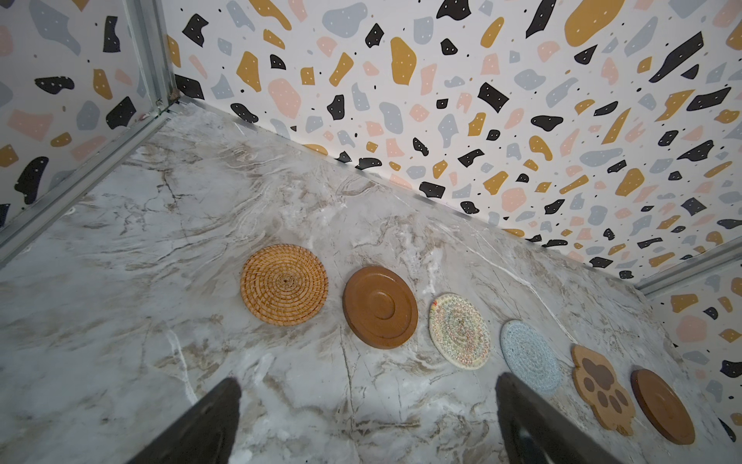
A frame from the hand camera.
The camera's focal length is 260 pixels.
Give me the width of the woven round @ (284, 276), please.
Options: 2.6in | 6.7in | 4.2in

4.2in

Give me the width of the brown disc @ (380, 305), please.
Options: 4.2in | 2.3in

4.2in

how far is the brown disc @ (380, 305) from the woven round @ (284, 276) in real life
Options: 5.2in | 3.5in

5.2in

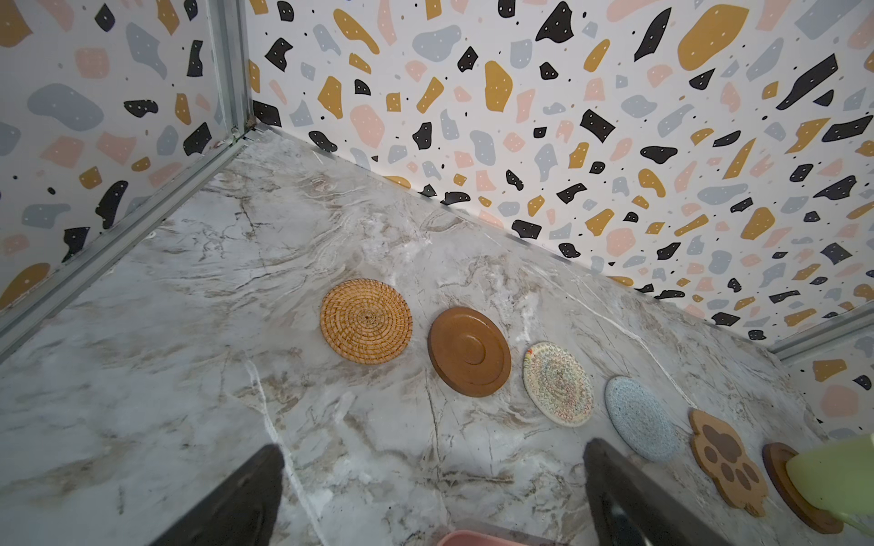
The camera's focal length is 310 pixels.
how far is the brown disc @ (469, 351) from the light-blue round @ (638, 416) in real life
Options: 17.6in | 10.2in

10.2in

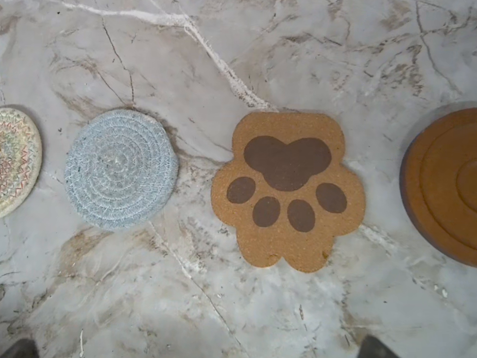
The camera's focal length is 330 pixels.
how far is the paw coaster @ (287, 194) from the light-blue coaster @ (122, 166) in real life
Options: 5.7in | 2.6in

5.7in

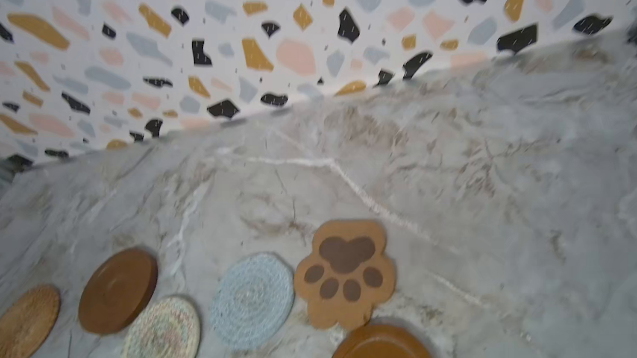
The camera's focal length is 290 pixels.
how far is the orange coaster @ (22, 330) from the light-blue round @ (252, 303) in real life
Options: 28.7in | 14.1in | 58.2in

14.1in

